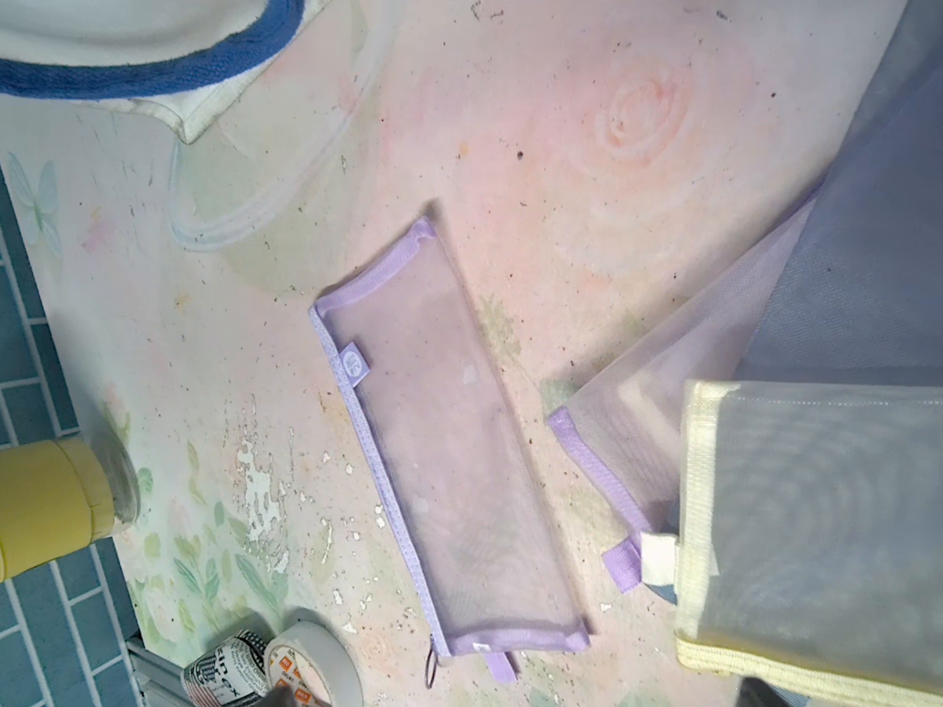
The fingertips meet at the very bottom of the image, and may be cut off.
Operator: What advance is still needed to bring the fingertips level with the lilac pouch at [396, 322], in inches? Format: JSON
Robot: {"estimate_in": 9.0}
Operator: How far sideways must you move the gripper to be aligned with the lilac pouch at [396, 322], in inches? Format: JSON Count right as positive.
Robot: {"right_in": -2.5}
